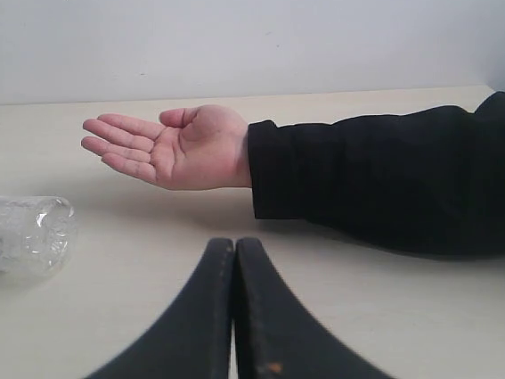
> Suppose the black sleeve at 424,182 is pushed on its left side, camera view. Does it slide toward the bottle at 26,235?
no
> If the robot kept only the left half of the image, would the bottle at 26,235 still be visible?
yes
> From the viewpoint of someone looking back toward the camera, is the black sleeve at 424,182 on their right or left?
left
